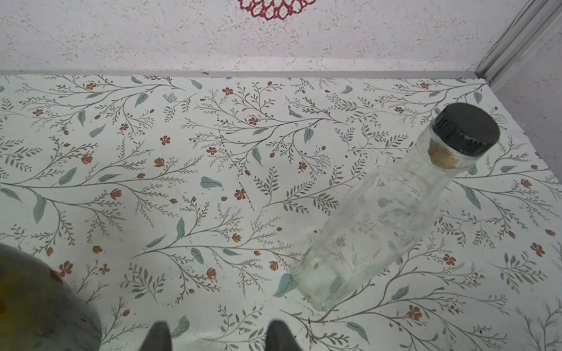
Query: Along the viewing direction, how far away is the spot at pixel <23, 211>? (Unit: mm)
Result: 362 millimeters
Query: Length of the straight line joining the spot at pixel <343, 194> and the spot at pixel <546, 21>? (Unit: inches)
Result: 18.1 inches
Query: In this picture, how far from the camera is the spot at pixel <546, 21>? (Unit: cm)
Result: 61.1 centimeters
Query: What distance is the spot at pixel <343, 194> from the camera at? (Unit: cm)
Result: 48.2 centimeters
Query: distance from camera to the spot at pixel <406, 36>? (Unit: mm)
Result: 645 millimeters
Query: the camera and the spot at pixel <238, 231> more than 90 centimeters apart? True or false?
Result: false
